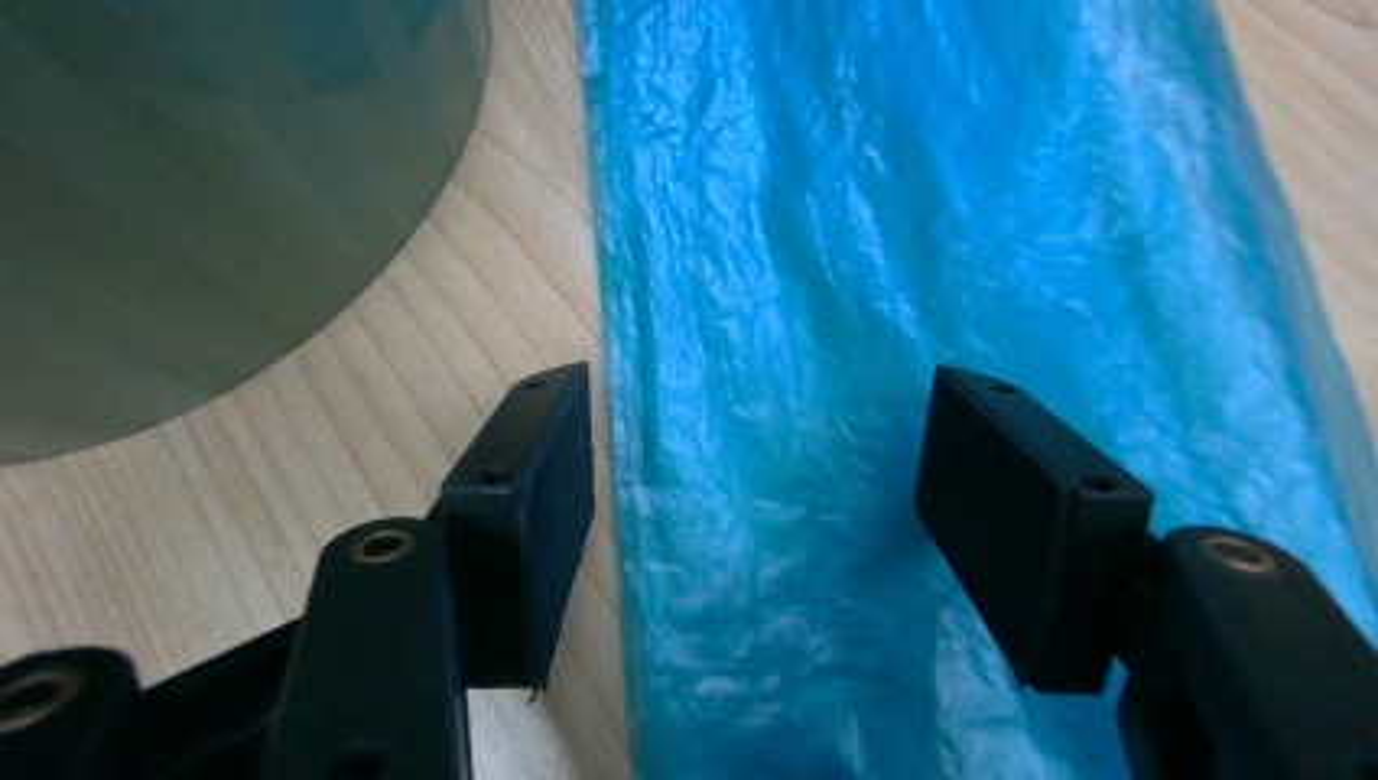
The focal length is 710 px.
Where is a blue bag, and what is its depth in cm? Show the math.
Position in the image: (911, 294)
Edge pixels: (609, 390), (1353, 390)
Apparent size = 1353 - 609 = 744 px
Actual size: about 12.8 cm
Depth = focal length * actual size / apparent size = 710 * 12.8 / 744 = 12.2 cm
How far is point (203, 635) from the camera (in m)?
0.106
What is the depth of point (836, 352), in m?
0.121
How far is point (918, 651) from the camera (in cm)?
10.7
